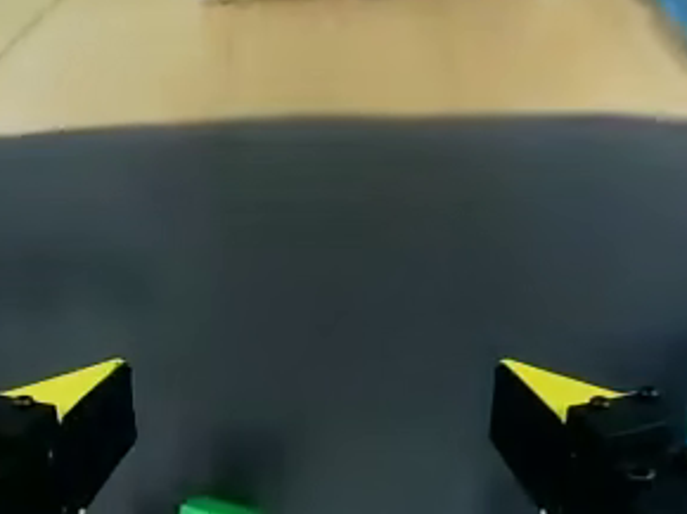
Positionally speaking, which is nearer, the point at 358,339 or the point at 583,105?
the point at 358,339

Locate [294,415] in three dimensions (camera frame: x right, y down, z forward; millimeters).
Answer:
(-22, 74, 225)

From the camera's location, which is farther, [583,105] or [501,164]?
[583,105]

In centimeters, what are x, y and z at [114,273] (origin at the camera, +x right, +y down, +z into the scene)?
(-12.4, 1.2, 25.5)

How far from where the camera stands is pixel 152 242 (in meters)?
0.261

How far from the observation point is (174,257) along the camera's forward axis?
0.257 meters

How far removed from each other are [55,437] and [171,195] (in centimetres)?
21.4

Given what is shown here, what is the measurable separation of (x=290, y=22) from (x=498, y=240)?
47.57 inches

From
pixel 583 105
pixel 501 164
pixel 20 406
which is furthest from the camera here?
pixel 583 105

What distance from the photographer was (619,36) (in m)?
1.200

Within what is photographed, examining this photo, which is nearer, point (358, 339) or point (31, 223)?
point (358, 339)

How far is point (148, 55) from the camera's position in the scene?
1247mm

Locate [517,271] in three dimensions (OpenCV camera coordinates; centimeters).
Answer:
(8.8, 0.9, 24.4)

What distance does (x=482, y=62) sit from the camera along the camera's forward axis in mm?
1180

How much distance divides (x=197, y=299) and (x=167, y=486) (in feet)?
0.320

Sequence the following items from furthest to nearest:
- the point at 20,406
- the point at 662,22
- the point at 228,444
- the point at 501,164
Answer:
the point at 662,22
the point at 501,164
the point at 228,444
the point at 20,406

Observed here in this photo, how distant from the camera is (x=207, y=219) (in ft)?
0.866

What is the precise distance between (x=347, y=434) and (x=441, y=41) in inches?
47.48

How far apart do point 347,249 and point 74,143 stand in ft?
0.632

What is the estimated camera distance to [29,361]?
9.39 inches

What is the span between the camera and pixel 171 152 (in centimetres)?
28.0

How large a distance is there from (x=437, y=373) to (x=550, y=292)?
0.071m

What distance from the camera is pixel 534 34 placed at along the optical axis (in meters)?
1.207
